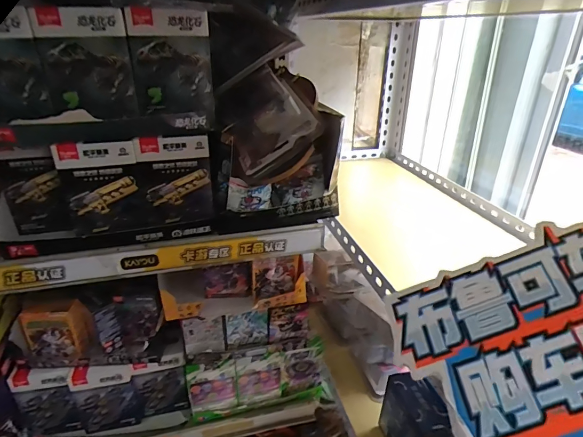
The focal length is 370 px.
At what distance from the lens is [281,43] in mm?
519

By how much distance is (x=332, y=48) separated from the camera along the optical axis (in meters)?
0.802

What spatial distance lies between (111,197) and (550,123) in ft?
2.745

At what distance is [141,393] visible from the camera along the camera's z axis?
643mm

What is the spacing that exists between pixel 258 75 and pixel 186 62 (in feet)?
0.377

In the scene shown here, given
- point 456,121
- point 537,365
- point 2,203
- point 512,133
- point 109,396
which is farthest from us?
point 456,121

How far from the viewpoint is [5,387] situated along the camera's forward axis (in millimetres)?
596

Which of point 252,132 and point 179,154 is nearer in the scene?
point 179,154

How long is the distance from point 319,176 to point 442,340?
36.0 centimetres

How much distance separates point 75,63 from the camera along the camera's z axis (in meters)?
0.418

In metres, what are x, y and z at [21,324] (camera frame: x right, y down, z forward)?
(-0.414, 0.163, 0.566)

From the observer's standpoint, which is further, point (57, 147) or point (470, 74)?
point (470, 74)

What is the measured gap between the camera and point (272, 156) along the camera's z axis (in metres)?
0.512

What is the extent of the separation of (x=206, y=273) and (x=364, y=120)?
0.529 meters

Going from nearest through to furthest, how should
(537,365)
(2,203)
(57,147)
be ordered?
(537,365)
(57,147)
(2,203)

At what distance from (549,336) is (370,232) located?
768 millimetres

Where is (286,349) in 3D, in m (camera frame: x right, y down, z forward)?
(-0.010, 0.234, 0.664)

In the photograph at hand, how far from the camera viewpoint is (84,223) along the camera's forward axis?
1.581 feet

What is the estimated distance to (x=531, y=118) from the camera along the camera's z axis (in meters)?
0.816

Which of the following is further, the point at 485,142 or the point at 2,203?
the point at 485,142

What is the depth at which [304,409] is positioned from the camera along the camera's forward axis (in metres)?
0.706

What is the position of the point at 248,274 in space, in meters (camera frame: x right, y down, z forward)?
(-0.071, 0.093, 0.617)

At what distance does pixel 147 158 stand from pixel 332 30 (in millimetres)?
514
